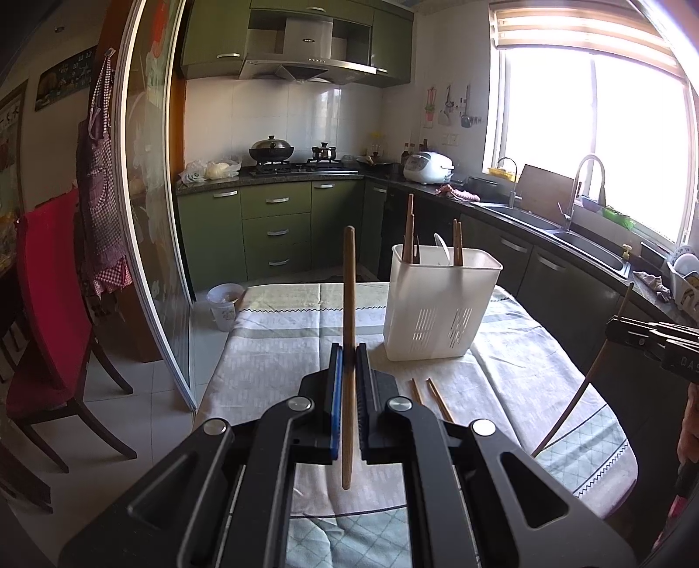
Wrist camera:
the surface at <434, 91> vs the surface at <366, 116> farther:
The surface at <366, 116>.
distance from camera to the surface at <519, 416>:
0.28 m.
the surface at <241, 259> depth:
1.68 m.
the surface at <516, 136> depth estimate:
1.29 m.
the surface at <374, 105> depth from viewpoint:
2.06 m.
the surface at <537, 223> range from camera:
1.10 m.
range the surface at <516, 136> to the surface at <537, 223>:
0.68 m.
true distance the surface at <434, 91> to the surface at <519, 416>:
2.18 m.
